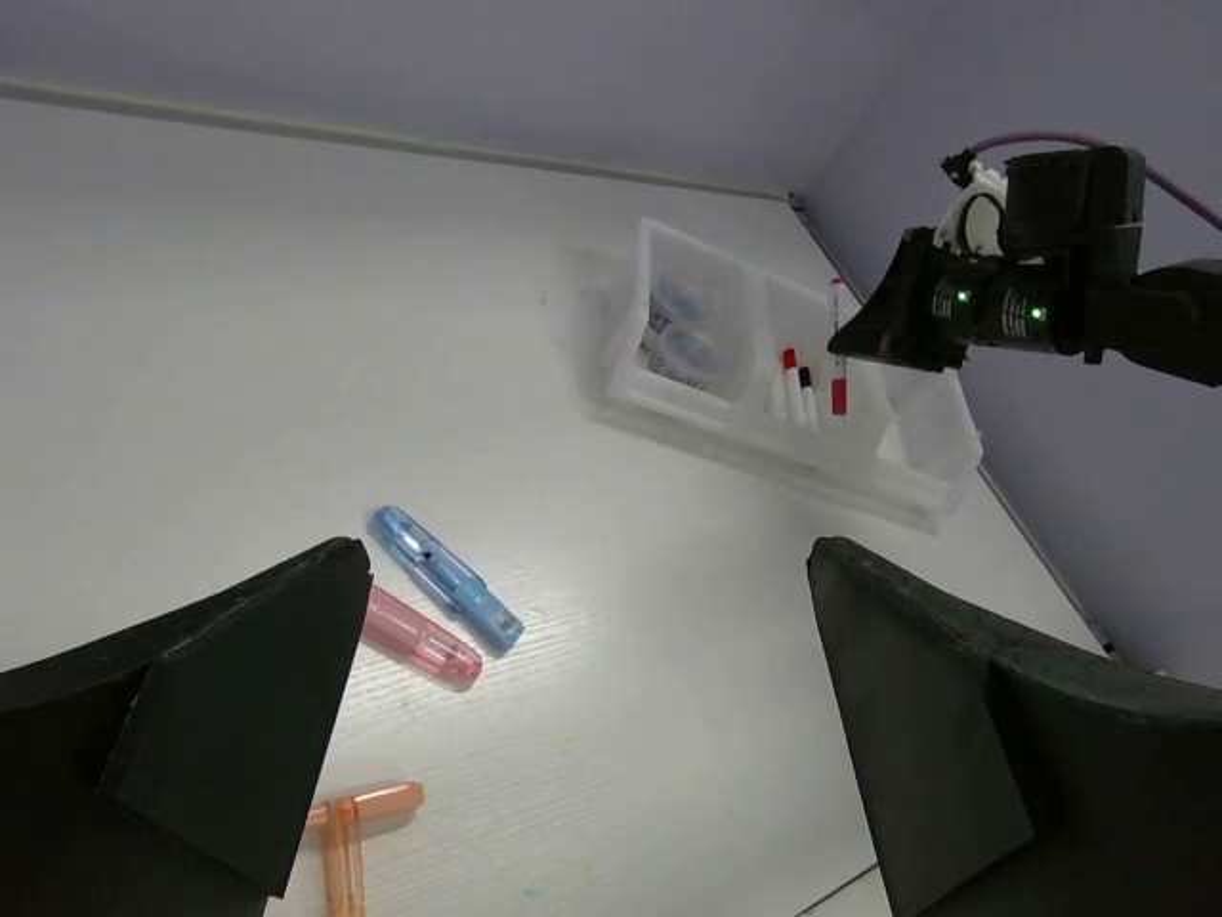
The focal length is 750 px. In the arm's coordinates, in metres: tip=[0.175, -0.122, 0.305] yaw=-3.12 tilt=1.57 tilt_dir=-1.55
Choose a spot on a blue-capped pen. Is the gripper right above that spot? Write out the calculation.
Blue-capped pen: at (422, 554)
Spot straight below the gripper: (356, 852)
Error right in the image ≈ 0.005 m
Error up in the image ≈ 0.169 m
Image right, in the arm's axes = (cos(yaw), sin(yaw)) = (cos(-3.12), sin(-3.12)) = (-1.000, -0.022)
Image up, in the arm's axes = (-sin(yaw), cos(yaw)) = (0.022, -1.000)
Move = error right · image right + error up · image up = 0.005 · (-1.000, -0.022) + 0.169 · (0.022, -1.000) = (-0.001, -0.169) m
Target = tip + move = (0.175, -0.122) + (-0.001, -0.169) = (0.174, -0.291) m
Distance to move = √((-0.001)² + (-0.169)²) = 0.169 m
Lined up (within 0.02 m)? 0.169 ≥ 0.02, so no
